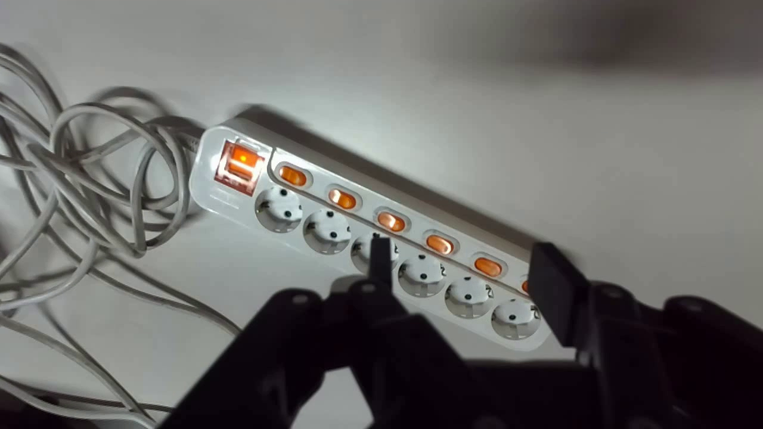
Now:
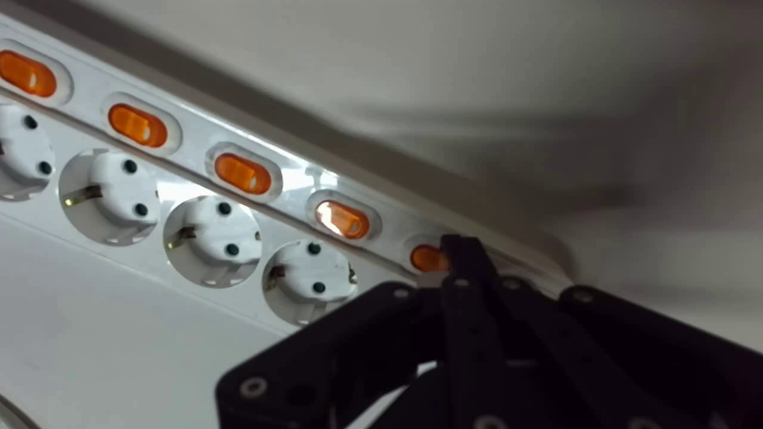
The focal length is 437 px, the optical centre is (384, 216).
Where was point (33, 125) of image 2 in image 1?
[284, 193]
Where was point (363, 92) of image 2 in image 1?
[449, 172]
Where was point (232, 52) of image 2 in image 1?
[380, 153]
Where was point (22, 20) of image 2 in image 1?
[289, 149]
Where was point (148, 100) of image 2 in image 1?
[347, 187]
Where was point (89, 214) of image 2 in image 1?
[311, 238]
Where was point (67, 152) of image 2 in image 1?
[308, 211]
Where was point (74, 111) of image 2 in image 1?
[312, 191]
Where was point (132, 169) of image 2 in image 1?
[329, 214]
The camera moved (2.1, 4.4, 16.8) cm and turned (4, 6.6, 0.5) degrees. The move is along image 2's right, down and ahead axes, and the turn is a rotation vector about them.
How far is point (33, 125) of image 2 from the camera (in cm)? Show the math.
Match in image 1: (284, 193)
Lens distortion: small
Corrected for the turn = (284, 193) rotated by (-4, -6.6, -0.5) degrees = (229, 224)
Parallax in x = 229 − 33 = 196 px
Pixels from centre = 229 − 384 = -155 px
Depth = (focal length × move right − pixels from centre × move ahead) / parallax = (437 × 2.1 − (-155) × 16.8) / 196 = (917.7 − (-2604)) / 196 = 3521.7 / 196 = 18.0 cm
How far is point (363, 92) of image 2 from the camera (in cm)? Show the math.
Match in image 1: (449, 172)
Lens distortion: small
Corrected for the turn = (449, 172) rotated by (-4, -6.6, -0.5) degrees = (398, 203)
Parallax in y = 203 − 92 = 111 px
Pixels from centre = 203 − 216 = -13 px
Depth = (focal length × move down − pixels from centre × move ahead) / parallax = (437 × 4.4 − (-13) × 16.8) / 111 = (1922.8 − (-218.4)) / 111 = 2141.2 / 111 = 19.3 cm
